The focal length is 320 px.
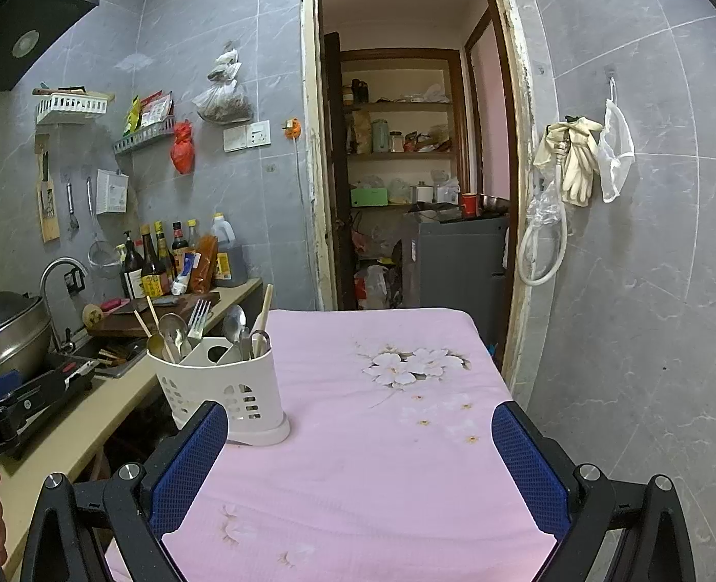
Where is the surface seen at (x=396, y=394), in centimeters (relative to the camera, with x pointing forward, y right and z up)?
(45.0, 5.8, -15.3)

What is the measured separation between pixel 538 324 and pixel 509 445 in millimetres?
1149

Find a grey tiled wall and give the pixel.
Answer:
[662,300]

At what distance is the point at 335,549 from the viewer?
0.22 meters

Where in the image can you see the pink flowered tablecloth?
(386,460)

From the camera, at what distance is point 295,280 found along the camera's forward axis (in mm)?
1092

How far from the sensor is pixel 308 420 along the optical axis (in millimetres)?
408

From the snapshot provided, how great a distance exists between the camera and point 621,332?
0.59 metres

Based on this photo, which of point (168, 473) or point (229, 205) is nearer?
point (168, 473)

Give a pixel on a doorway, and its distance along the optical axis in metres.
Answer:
(406,172), 2.221 metres

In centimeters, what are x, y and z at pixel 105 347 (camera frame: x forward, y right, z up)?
(70.2, -74.9, -15.2)

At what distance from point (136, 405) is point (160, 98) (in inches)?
42.24

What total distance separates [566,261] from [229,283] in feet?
3.74

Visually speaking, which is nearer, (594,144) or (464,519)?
(464,519)

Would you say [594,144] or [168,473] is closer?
[168,473]

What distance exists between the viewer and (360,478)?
30.6 centimetres

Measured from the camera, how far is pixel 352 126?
6.688 ft

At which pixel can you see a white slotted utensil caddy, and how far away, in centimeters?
(224, 386), 33.3 centimeters

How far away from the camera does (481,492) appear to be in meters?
0.27

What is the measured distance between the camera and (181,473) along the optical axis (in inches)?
2.67

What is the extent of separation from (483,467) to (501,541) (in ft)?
0.33
